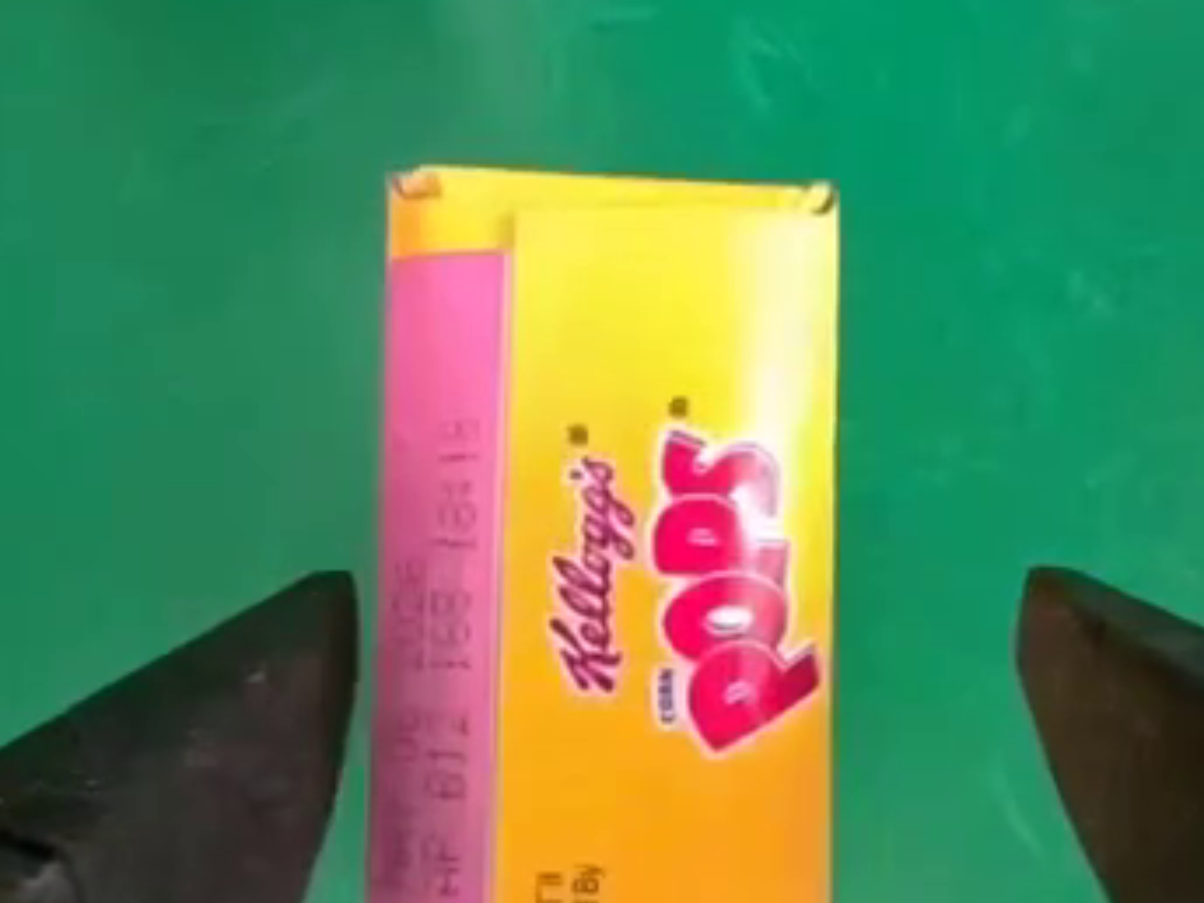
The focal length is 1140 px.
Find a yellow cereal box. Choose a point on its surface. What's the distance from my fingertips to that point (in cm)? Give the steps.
Where the fingertips would meet: at (721, 635), depth ≈ 10.9 cm
Yellow cereal box: at (603, 621), depth ≈ 9.4 cm
Forward = object depth - fingertip depth = 9.4 - 10.9 = -1.5 cm
Right of the fingertips ≈ -1.1 cm
Down from the fingertips ≈ -0.4 cm
Total distance = √(forward² + right² + down²) = √((-1.5)² + (-1.1)² + (-0.4)²) = 1.9 cm
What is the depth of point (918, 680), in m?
0.22
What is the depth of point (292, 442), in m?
0.22
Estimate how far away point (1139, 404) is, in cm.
22.6
